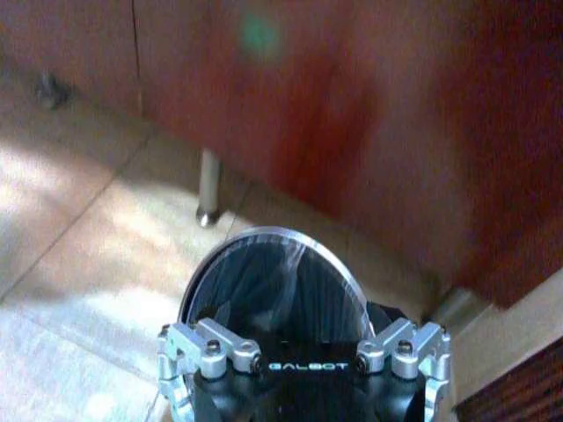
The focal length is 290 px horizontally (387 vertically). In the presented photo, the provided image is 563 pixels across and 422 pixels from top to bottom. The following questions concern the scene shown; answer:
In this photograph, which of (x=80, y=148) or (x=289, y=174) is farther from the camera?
(x=80, y=148)

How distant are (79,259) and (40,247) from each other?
75mm

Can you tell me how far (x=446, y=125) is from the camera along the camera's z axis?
1.345 ft

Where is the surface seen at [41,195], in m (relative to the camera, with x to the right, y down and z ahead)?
(-0.528, -0.033, 0.623)

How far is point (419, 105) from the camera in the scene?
1.329 feet

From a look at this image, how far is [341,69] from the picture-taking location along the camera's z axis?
407 millimetres

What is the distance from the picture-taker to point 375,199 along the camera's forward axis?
503 millimetres

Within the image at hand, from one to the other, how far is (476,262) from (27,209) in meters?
0.893

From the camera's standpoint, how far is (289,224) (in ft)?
2.571

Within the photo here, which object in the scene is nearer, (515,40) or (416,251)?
(515,40)

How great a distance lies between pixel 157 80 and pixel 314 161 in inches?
11.44

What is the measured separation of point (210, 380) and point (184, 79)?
0.444 meters

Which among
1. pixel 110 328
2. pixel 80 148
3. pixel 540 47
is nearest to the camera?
pixel 540 47

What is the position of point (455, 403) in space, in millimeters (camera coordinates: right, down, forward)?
(378, 311, 626)

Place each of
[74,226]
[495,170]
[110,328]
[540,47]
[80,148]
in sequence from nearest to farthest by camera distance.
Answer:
[540,47], [495,170], [110,328], [74,226], [80,148]

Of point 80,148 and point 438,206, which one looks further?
point 80,148

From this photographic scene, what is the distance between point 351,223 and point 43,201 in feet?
2.143

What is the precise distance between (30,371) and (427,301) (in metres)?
0.857

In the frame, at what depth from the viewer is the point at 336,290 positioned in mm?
389

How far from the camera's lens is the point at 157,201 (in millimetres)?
702

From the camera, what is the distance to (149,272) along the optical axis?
0.599 m

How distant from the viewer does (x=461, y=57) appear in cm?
36.3

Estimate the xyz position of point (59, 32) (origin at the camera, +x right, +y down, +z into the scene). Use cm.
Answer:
(-38.9, -23.9, 49.6)
